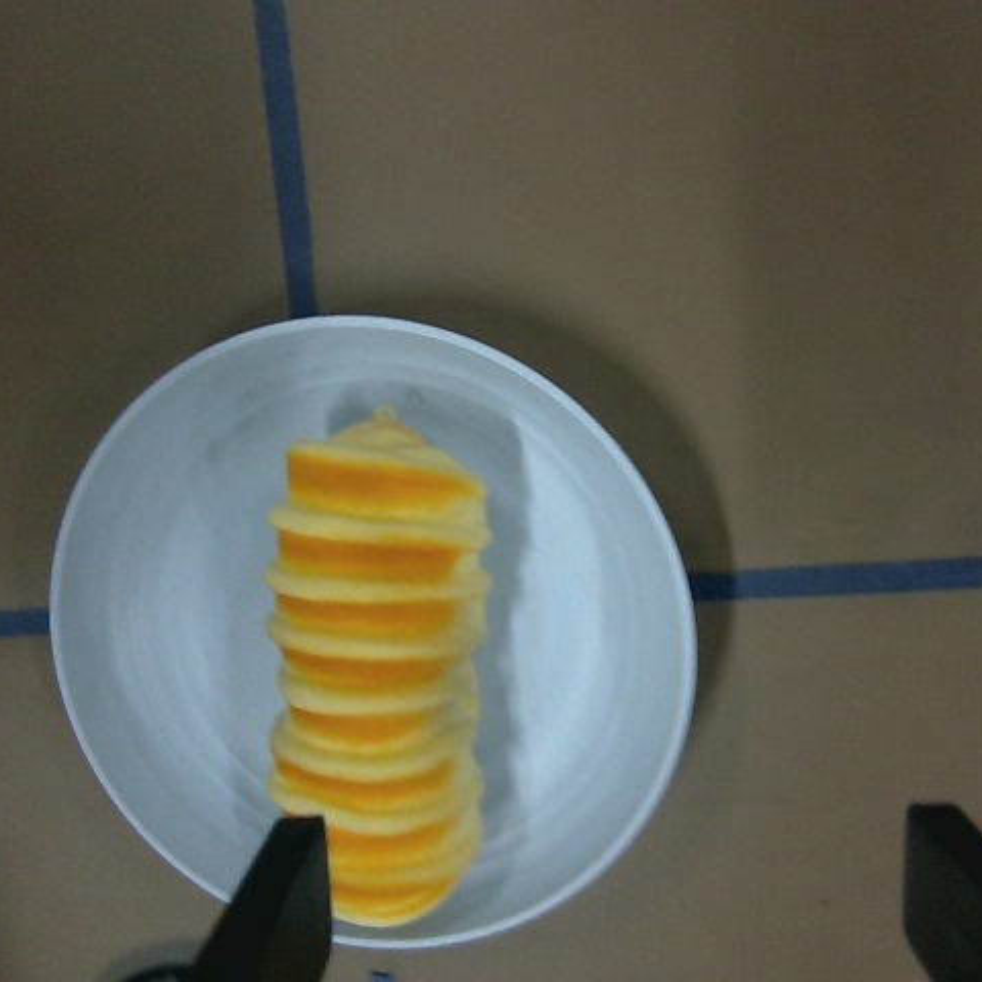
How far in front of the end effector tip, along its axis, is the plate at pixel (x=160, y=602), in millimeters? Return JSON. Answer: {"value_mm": 156}
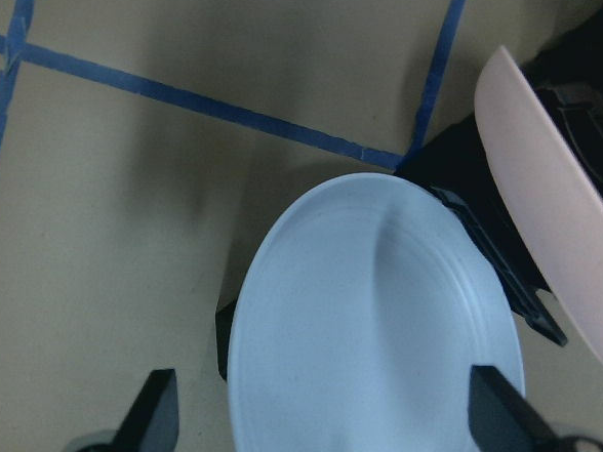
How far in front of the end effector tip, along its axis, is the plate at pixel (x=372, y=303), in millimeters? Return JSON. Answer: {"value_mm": 108}
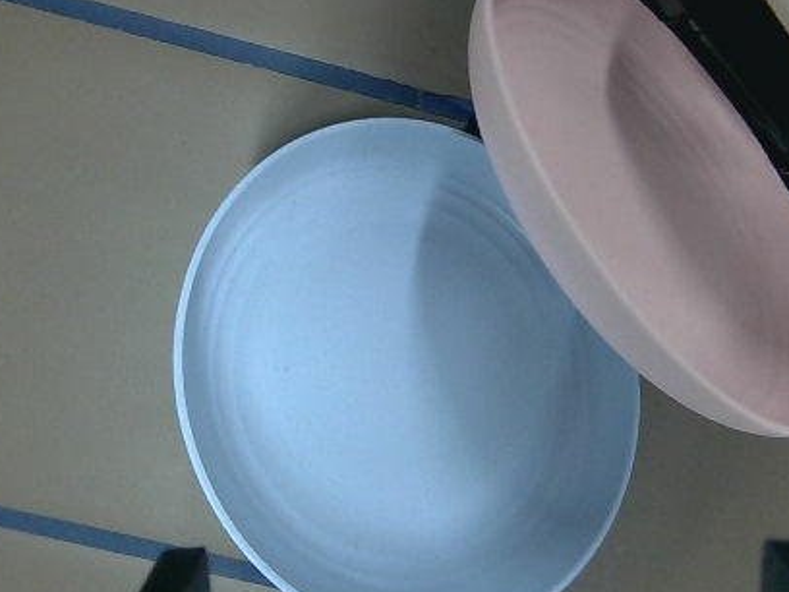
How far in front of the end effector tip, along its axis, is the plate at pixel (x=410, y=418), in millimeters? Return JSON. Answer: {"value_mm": 216}
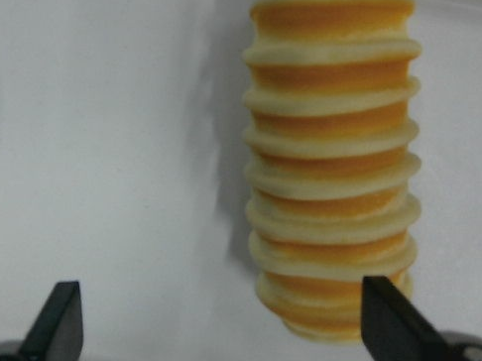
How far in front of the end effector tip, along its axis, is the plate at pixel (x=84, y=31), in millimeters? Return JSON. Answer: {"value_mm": 47}
